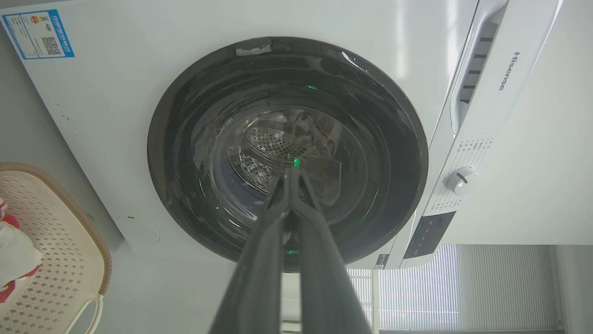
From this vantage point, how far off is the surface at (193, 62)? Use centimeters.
Around 32.8cm.
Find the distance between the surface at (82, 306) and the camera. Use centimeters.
Around 38.2cm.
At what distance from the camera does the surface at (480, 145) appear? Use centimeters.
Around 40.7cm.
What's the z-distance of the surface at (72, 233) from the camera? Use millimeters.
Around 367mm.
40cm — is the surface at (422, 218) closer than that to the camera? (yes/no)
No.
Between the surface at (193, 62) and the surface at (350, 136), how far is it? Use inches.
Around 10.6in.
